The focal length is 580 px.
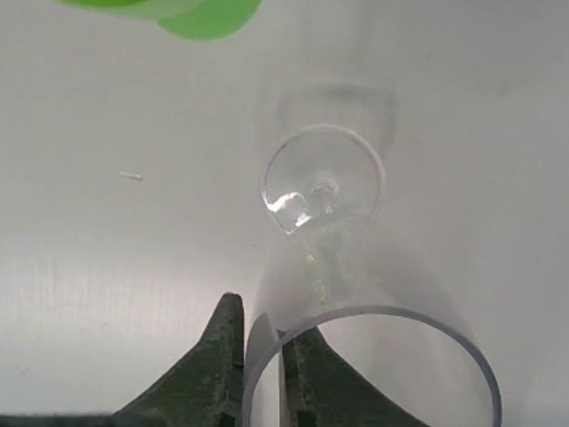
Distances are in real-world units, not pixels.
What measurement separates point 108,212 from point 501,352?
0.264 meters

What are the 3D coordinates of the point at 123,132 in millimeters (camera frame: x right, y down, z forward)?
(-96, -48, 346)

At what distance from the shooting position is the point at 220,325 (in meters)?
0.117

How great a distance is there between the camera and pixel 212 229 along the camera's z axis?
1.170 feet

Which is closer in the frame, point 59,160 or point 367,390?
point 367,390

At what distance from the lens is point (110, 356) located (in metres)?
0.376

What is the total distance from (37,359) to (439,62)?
0.316 metres

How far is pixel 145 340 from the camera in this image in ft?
1.222

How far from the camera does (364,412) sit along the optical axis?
76 millimetres

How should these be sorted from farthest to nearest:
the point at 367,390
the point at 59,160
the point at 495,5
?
1. the point at 59,160
2. the point at 495,5
3. the point at 367,390

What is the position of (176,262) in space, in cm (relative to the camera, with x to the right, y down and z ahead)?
(-6.8, 3.1, 36.1)

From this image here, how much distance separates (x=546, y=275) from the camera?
35.7cm

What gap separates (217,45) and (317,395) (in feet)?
0.928

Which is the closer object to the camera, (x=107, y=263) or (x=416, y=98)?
(x=416, y=98)

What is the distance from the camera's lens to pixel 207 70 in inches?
13.30

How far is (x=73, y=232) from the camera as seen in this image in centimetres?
35.9

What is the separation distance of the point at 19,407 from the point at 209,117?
0.238m

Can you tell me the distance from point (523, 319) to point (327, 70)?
7.78 inches

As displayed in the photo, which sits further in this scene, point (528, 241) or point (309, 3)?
point (528, 241)

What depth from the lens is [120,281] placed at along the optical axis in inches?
14.36

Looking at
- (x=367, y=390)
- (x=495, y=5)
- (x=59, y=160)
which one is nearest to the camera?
(x=367, y=390)

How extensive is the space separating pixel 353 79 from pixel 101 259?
19.0 centimetres

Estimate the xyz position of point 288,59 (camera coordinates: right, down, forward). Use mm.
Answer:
(2, -88, 336)
